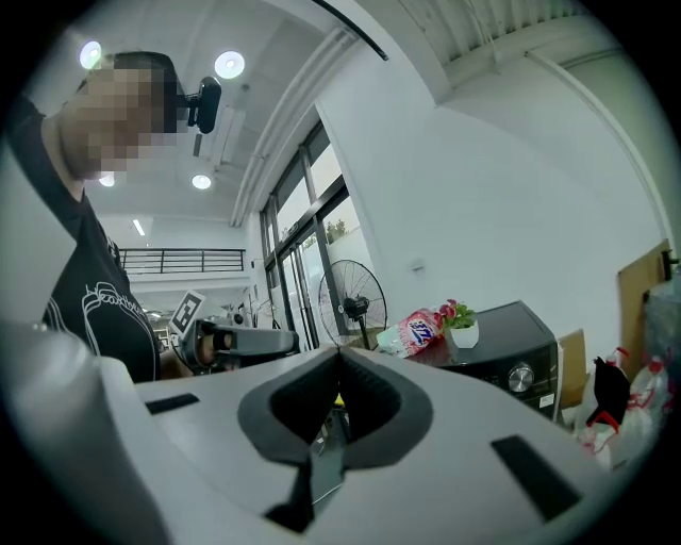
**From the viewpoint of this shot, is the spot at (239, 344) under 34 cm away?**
Yes.

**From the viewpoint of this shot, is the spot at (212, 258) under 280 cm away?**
No.

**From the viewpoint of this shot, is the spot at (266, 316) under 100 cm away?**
No.

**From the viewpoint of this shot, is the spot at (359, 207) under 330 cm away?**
Yes.

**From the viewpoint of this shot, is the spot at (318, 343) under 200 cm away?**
No.

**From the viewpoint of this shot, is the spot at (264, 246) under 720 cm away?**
Yes.

